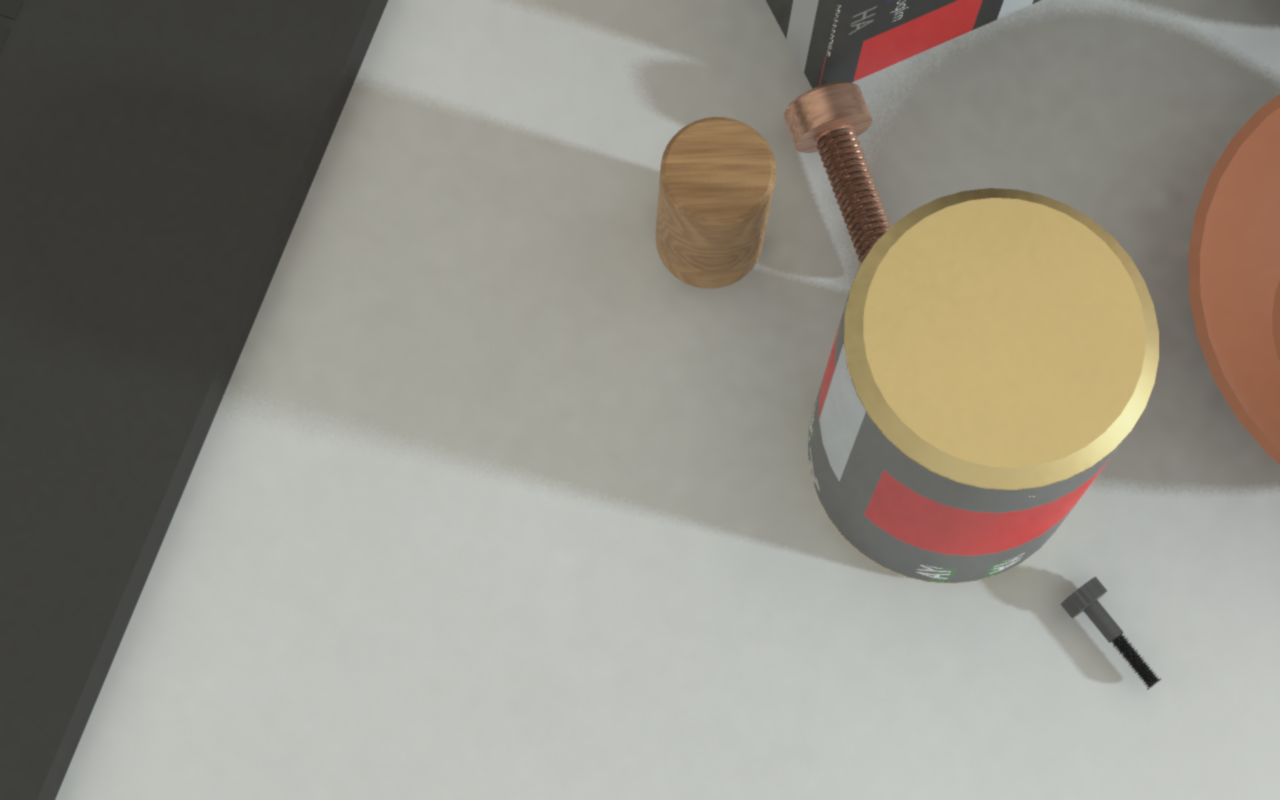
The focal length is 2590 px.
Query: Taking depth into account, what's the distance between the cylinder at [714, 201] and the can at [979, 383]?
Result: 4.1 inches
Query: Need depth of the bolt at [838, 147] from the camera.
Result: 28.1 inches
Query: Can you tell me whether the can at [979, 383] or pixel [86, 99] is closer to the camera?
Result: the can at [979, 383]
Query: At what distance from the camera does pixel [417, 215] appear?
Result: 28.5 inches
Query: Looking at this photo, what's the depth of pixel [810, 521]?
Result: 27.6 inches
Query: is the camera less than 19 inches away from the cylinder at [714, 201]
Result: no
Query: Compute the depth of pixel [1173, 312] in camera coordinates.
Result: 28.4 inches
